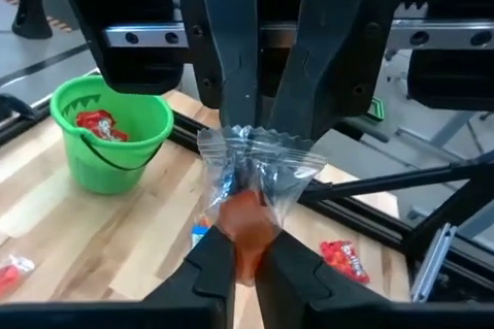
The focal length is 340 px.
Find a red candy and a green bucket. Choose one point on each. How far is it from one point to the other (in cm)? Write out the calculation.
Red candy: at (338, 253), depth ≈ 58.0 cm
Green bucket: at (106, 162), depth ≈ 43.2 cm
Offset in the image plane ≈ 38.7 cm
Depth offset = 58.0 - 43.2 = 14.8 cm
Straight-line distance = sqrt(offset in the image plane^2 + depth offset^2) = sqrt(38.7^2 + 14.8^2) = 41.4 cm
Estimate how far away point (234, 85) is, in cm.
10.6
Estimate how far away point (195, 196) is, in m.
0.58
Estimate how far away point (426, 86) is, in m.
0.14
